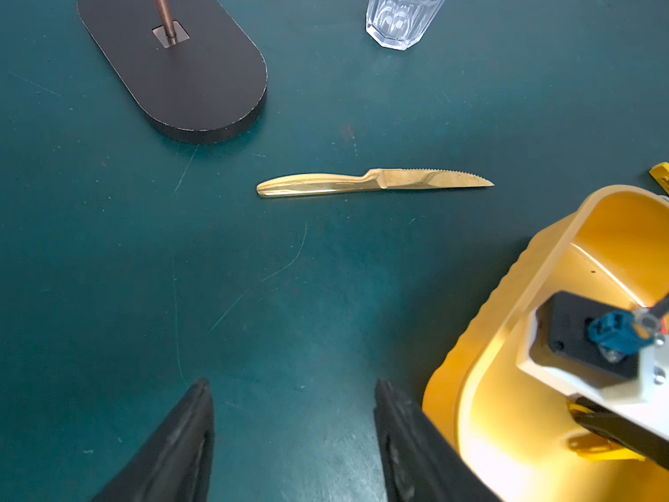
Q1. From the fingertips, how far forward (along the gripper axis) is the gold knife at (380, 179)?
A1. 0.192 m.

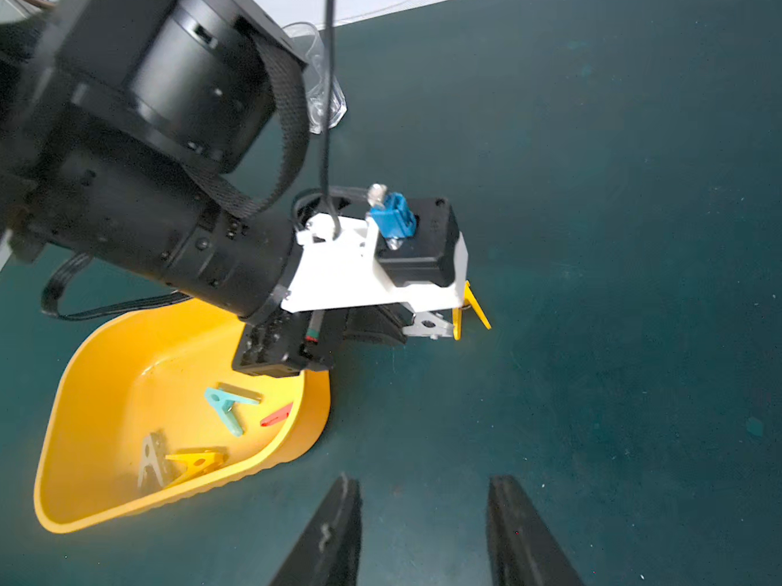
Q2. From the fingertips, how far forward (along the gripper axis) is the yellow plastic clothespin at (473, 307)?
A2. 0.226 m.

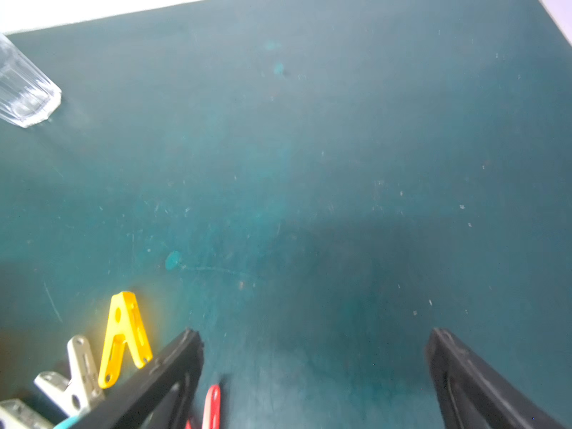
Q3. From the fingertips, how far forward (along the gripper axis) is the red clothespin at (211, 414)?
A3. 0.020 m.

